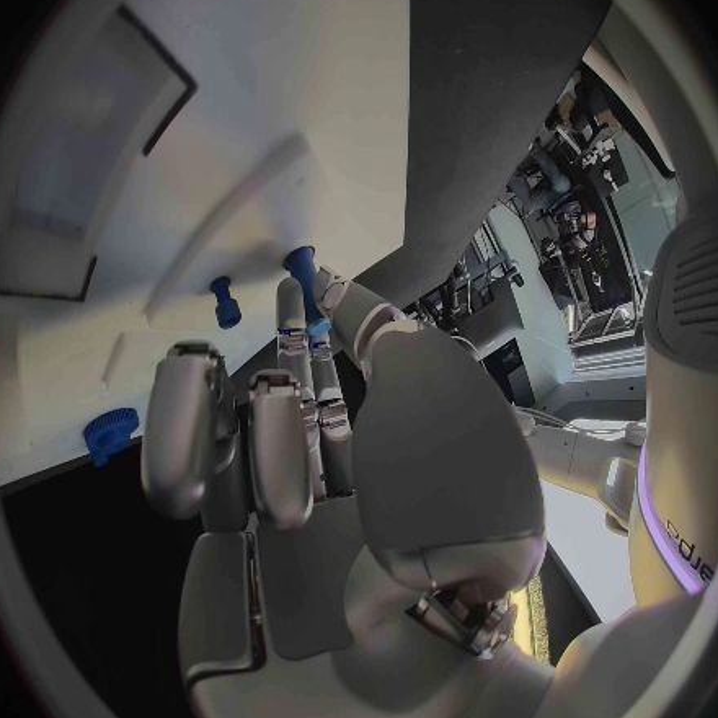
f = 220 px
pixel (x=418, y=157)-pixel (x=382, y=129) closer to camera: Pixel (x=382, y=129)
